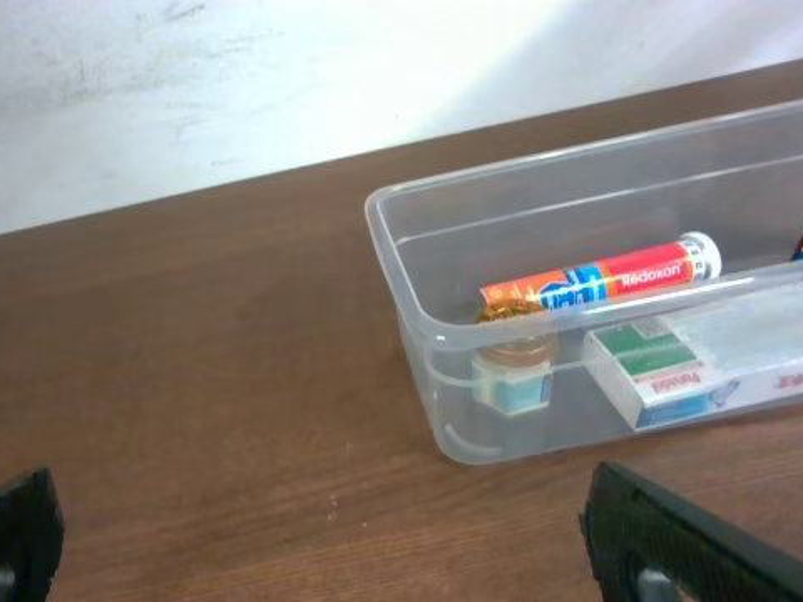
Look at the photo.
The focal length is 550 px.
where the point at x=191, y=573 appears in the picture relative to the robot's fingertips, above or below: Below.
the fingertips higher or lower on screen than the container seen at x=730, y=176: Lower.
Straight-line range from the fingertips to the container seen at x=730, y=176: 13.8 in.
